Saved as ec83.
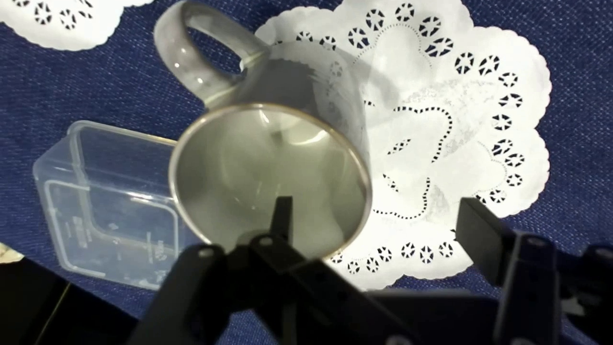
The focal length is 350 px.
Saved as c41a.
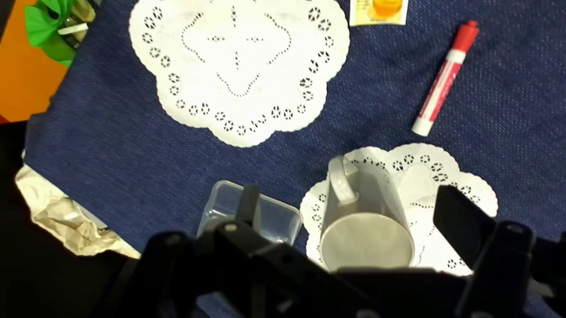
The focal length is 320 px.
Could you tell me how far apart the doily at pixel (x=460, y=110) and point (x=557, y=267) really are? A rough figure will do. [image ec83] About 156 millimetres apart.
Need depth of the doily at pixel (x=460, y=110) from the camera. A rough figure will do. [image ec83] The camera is 243 millimetres from the doily at pixel (x=460, y=110).
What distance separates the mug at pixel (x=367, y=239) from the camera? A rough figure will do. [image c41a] 288 millimetres from the camera.
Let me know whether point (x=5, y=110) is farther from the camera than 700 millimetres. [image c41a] yes
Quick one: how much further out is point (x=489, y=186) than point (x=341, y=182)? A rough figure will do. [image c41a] Close to 73 millimetres.
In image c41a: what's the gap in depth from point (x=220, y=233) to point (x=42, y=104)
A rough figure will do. It's 1145 millimetres deeper.
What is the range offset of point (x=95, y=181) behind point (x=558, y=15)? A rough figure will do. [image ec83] My estimate is 32 millimetres.
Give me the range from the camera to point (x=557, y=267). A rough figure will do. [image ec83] 108 millimetres or so.
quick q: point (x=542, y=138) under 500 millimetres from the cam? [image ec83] yes
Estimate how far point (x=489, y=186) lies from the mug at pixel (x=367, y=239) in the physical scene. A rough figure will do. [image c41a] Estimated: 198 millimetres.
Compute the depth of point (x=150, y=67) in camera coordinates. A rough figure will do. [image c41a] 387 millimetres from the camera.
